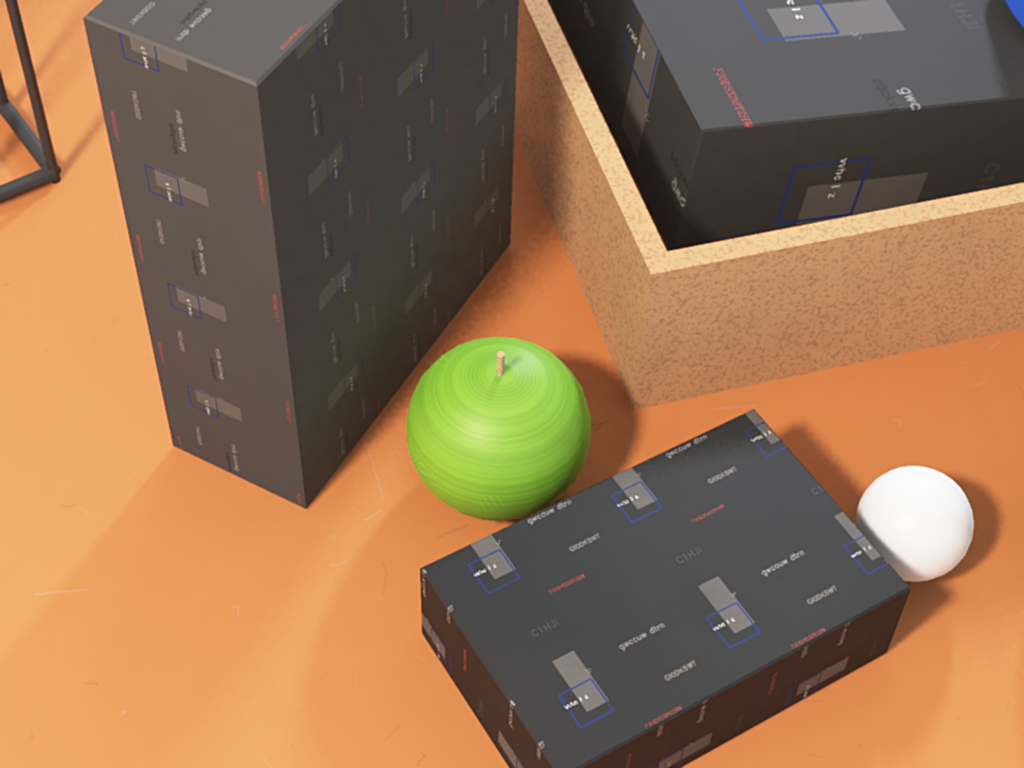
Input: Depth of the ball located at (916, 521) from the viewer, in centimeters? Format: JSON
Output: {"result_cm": 57.0}
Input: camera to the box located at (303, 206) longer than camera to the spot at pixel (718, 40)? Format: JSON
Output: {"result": false}
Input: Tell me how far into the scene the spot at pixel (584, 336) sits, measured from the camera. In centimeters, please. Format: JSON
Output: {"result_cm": 66.8}
